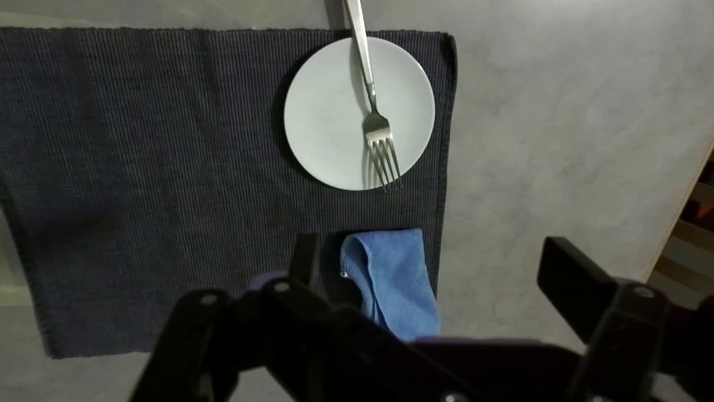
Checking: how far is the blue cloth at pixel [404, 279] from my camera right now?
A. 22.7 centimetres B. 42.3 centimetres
B
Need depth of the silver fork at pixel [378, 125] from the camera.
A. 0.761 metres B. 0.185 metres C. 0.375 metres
C
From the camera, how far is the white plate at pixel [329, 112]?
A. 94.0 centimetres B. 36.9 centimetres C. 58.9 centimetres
B
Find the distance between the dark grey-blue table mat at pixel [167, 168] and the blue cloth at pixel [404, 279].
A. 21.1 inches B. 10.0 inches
B
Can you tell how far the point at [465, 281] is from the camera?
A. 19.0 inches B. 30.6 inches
A
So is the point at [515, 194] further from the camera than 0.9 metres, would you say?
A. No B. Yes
A
